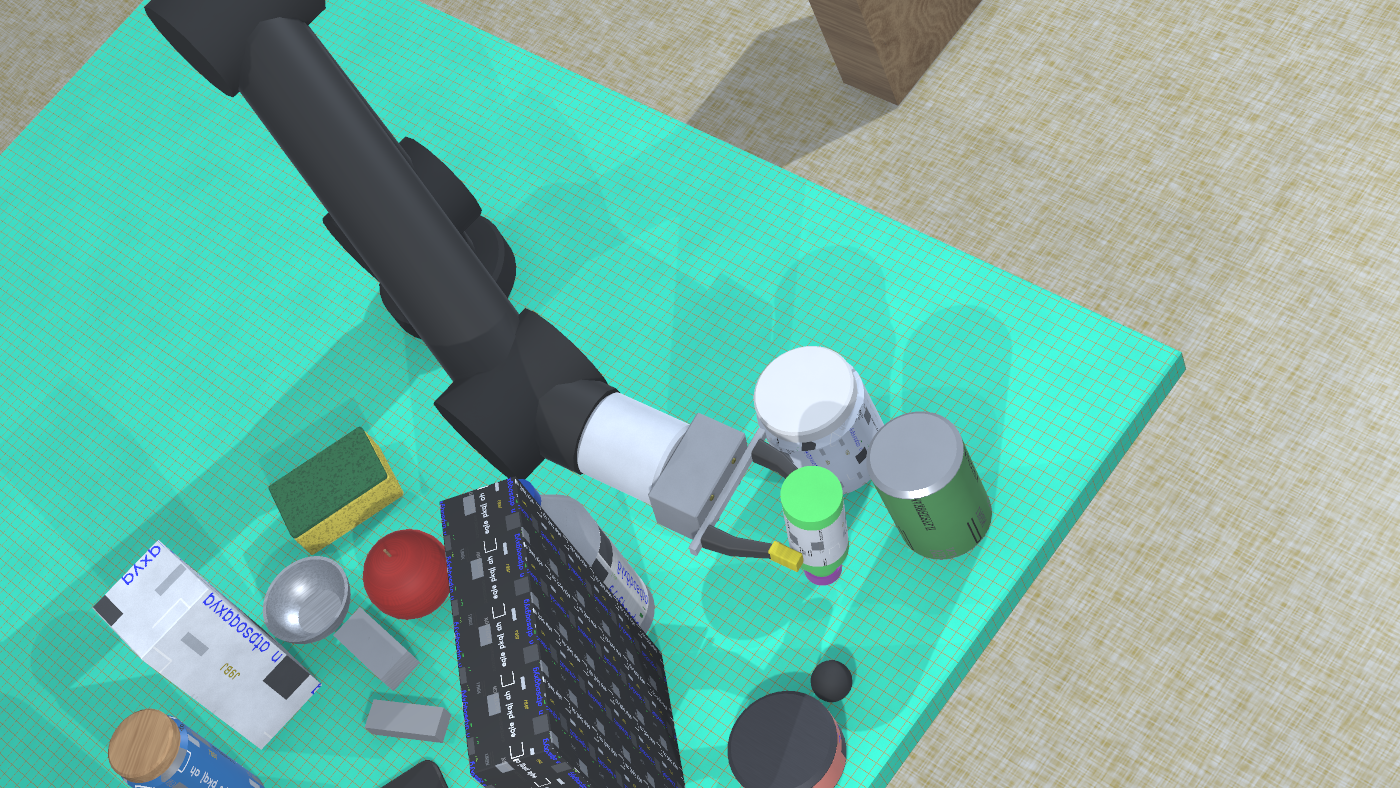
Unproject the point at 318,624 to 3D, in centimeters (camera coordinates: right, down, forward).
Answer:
(-32.4, 19.6, 177.8)

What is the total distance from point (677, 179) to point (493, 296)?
0.34m

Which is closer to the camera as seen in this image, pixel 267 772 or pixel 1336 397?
pixel 267 772

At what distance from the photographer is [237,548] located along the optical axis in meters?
1.85

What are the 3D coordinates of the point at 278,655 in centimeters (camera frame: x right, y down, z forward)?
(-34.1, 21.2, 169.3)

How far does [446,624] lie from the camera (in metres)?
1.74

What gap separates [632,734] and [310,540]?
44.0 cm

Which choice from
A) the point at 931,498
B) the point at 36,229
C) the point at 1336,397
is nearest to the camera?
the point at 931,498

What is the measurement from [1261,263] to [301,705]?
145.0 cm

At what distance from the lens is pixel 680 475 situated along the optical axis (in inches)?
61.85

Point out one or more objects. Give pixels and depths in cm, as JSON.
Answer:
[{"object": "bottle", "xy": [816, 522], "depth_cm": 149.5}, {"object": "can", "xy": [929, 485], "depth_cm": 153.2}]

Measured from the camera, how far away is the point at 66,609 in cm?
188.3

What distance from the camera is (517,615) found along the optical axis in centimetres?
136.2

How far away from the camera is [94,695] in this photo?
1.82 m

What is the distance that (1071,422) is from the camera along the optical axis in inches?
64.85

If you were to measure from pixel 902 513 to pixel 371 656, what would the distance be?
466 millimetres

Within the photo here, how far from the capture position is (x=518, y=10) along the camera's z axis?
3333 mm

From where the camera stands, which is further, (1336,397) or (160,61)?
(1336,397)
